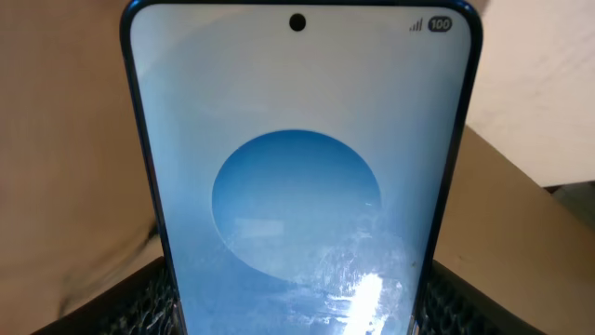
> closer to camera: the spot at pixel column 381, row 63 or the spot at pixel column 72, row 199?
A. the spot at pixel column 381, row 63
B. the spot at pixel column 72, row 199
A.
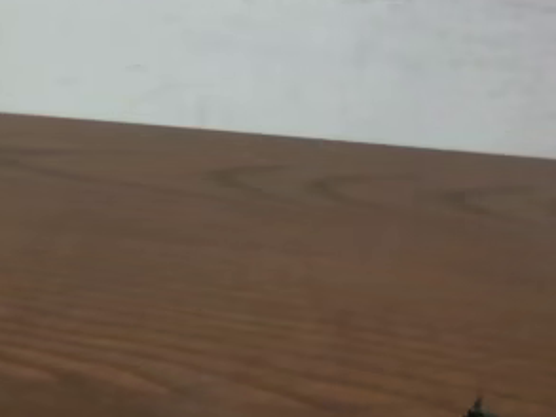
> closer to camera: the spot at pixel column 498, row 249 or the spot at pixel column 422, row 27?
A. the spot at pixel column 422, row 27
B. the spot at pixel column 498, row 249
B.
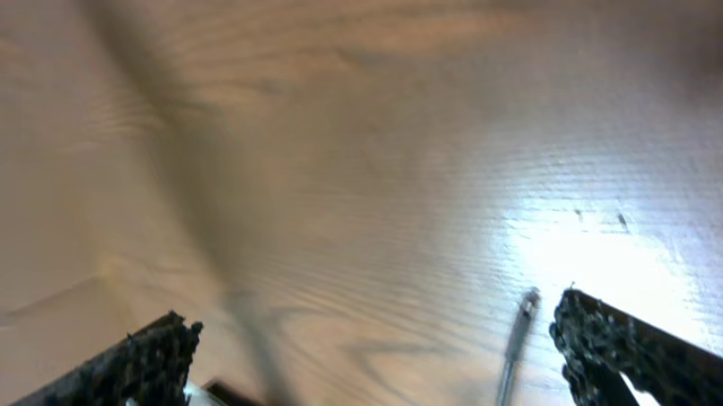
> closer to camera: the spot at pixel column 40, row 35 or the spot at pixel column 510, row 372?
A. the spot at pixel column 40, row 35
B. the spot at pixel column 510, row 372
B.
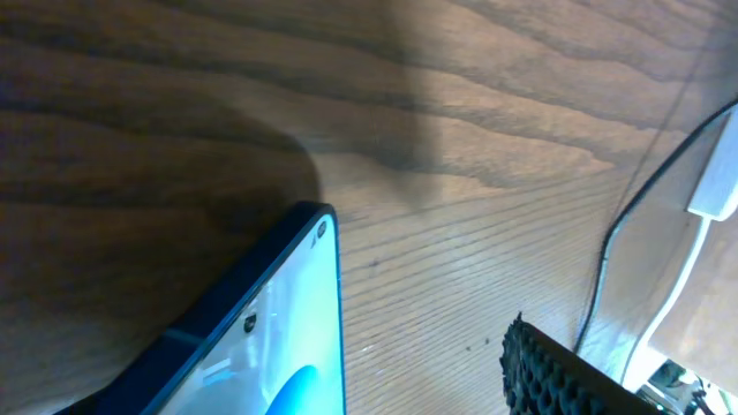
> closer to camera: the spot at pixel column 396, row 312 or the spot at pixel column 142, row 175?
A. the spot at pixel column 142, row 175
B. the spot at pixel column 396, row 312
A.
